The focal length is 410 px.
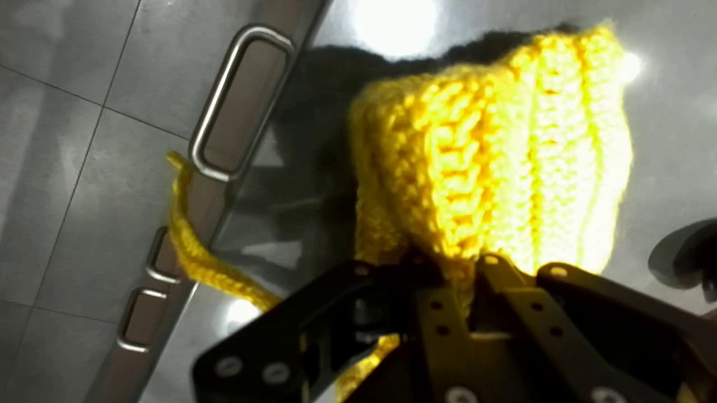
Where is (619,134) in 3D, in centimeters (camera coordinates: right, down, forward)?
(10.2, -2.7, 16.1)

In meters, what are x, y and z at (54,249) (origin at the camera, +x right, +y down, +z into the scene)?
(-0.785, 0.123, 1.060)

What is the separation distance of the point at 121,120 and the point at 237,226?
3.152 ft

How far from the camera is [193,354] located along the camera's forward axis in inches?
8.37

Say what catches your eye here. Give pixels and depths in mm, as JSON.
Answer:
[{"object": "yellow knitted cloth", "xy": [504, 156], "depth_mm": 129}]

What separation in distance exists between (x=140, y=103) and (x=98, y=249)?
41.3 centimetres

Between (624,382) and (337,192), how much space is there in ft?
0.454

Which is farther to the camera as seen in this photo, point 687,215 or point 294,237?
point 687,215

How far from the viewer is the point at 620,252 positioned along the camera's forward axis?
264 millimetres

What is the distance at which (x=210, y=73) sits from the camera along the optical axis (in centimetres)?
98.1

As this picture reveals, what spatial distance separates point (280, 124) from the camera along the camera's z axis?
174 mm

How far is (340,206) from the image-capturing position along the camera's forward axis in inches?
7.75

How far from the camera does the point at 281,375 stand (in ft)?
0.281

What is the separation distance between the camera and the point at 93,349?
1201 millimetres

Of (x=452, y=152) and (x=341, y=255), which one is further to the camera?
(x=341, y=255)

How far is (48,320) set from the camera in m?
1.129

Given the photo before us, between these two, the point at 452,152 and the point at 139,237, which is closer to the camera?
the point at 452,152

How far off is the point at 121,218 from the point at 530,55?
3.769ft
